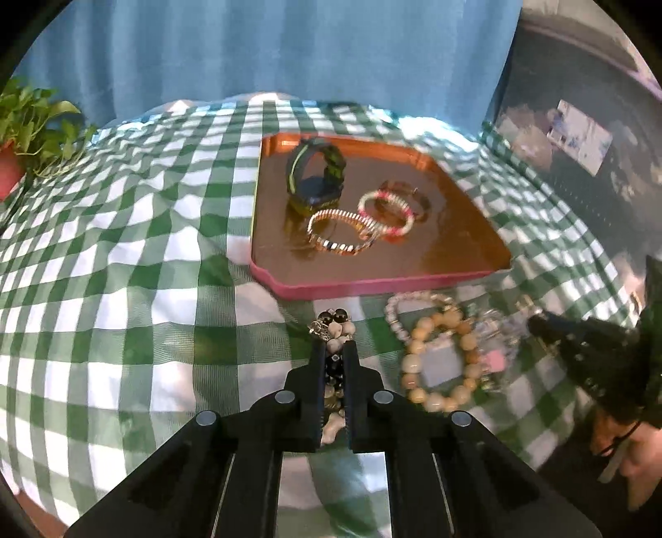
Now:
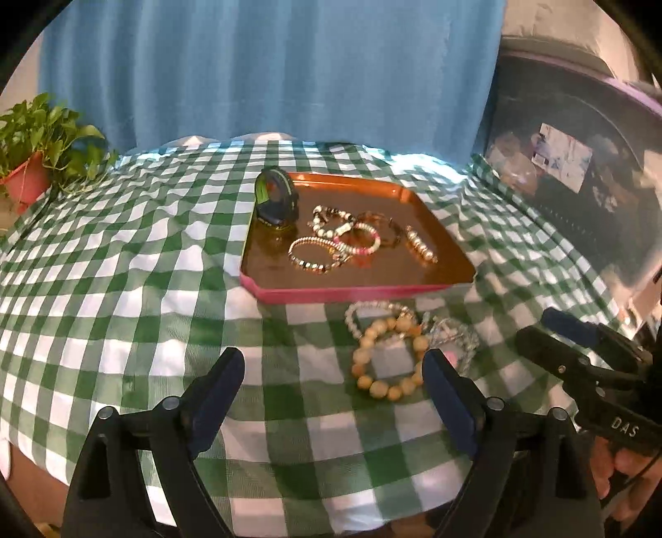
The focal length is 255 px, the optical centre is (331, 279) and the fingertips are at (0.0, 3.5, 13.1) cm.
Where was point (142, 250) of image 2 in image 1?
[123, 237]
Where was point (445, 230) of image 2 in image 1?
[472, 204]
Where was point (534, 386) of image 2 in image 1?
[565, 381]
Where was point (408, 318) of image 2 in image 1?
[454, 312]
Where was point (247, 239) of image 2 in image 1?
[255, 215]
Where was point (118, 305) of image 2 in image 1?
[99, 314]
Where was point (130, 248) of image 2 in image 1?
[108, 237]
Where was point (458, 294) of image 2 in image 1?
[496, 280]
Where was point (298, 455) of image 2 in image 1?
[350, 490]
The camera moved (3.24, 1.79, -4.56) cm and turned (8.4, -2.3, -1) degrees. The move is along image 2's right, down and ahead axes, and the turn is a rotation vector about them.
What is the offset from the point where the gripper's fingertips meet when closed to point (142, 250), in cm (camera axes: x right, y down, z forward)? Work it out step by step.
Match in image 1: (123, 237)
Lens distortion: too large to triangulate
Estimated depth ≈ 23.0 cm
Right of the camera ≈ -21.5 cm
Down from the camera ≈ -3.3 cm
From the fingertips = (right, down, depth) − fingertips = (-21.5, -3.3, 23.0) − (0.0, 3.5, 13.1) = (-21.5, -6.8, 9.9) cm
Is that point where the fingertips would close? no
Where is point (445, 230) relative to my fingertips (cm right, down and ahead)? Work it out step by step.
Match in image 1: (472, 204)
Lens distortion: too large to triangulate
Estimated depth ≈ 31.4 cm
Right of the camera ≈ 15.3 cm
Down from the camera ≈ -6.6 cm
From the fingertips = (right, down, depth) − fingertips = (15.3, -6.6, 31.4) − (0.0, 3.5, 13.1) = (15.3, -10.1, 18.3) cm
Is that point where the fingertips would close? no
